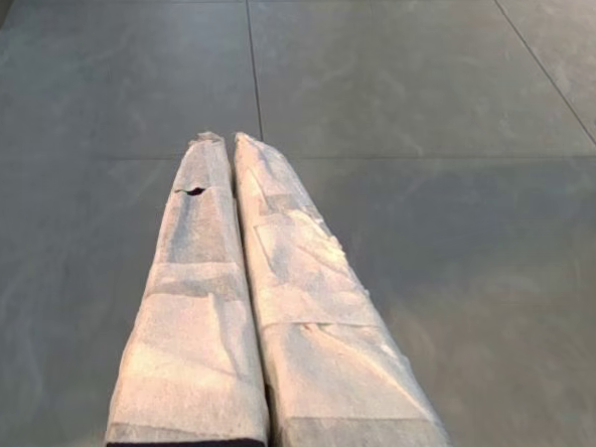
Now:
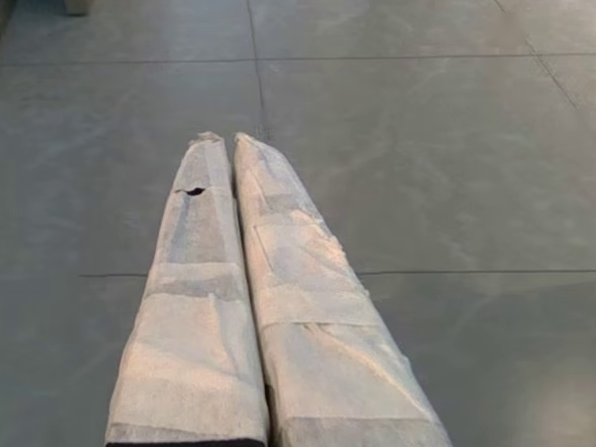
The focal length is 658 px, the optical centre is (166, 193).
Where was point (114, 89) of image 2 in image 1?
[121, 22]
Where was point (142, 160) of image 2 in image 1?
[145, 76]
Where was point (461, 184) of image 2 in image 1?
[416, 94]
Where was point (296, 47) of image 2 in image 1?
out of view
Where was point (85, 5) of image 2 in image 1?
out of view
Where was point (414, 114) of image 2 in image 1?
[381, 42]
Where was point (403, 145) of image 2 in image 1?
[369, 65]
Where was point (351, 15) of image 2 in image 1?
out of view
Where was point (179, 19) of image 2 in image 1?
out of view
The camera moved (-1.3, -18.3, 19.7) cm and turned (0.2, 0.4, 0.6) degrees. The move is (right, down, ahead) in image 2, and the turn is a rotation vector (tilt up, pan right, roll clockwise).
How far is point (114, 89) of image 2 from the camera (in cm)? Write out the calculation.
In image 1: (121, 22)
Lens distortion: small
With the camera's turn undone = (121, 22) rotated by (-0.2, -0.4, -0.6) degrees = (115, 25)
Shift in y = 25 - 89 = -64 px
Pixels from centre = 25 - 193 = -168 px
Depth = (focal length * move down - pixels from centre * move ahead) / shift = (658 * (-18.3) - (-168) * 19.7) / (-64) = (-12041.4 - (-3309.6)) / (-64) = -8731.8 / (-64) = 136.4 cm
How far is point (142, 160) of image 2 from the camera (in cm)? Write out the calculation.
In image 1: (145, 76)
Lens distortion: small
With the camera's turn undone = (145, 76) rotated by (-0.2, -0.4, -0.6) degrees = (139, 79)
Shift in y = 79 - 160 = -81 px
Pixels from centre = 79 - 193 = -114 px
Depth = (focal length * move down - pixels from centre * move ahead) / shift = (658 * (-18.3) - (-114) * 19.7) / (-81) = (-12041.4 - (-2245.8)) / (-81) = -9795.6 / (-81) = 120.9 cm
